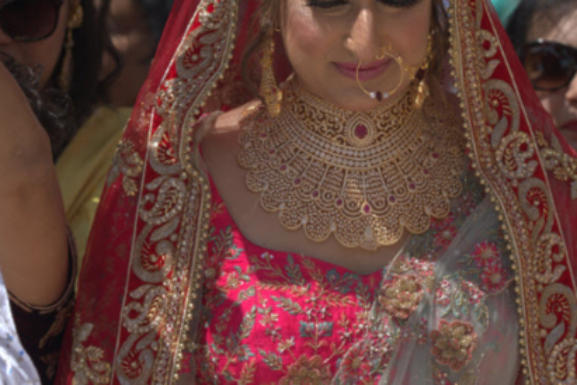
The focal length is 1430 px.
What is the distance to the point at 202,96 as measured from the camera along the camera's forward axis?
8.70 ft

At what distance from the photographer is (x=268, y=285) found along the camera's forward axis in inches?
102

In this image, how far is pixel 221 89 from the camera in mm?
2828

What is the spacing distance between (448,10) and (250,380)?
0.79m

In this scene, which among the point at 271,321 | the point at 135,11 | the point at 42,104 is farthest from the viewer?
the point at 135,11

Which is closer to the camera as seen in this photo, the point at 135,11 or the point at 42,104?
the point at 42,104

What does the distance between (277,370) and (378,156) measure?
471 millimetres

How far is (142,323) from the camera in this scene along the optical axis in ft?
8.41

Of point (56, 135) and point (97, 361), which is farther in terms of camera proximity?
point (56, 135)

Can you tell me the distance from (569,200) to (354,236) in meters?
0.40

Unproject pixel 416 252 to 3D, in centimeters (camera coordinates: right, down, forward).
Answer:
(23, 11, 267)

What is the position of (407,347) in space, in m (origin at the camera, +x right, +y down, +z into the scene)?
(0.21, 0.28, 2.60)

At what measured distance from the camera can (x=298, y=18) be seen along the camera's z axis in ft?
8.65

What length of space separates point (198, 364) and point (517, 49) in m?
1.38

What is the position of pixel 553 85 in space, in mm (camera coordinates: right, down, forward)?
(616, -251, 3369)

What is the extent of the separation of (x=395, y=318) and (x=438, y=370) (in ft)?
0.40

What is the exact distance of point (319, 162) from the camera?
274cm

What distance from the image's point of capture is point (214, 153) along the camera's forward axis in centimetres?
276

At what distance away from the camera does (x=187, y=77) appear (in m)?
2.66

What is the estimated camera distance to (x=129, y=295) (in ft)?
8.46

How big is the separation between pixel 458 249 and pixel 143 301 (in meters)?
0.58

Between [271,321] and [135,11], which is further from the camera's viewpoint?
[135,11]

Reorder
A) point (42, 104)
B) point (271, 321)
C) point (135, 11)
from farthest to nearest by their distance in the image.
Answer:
point (135, 11) > point (42, 104) > point (271, 321)
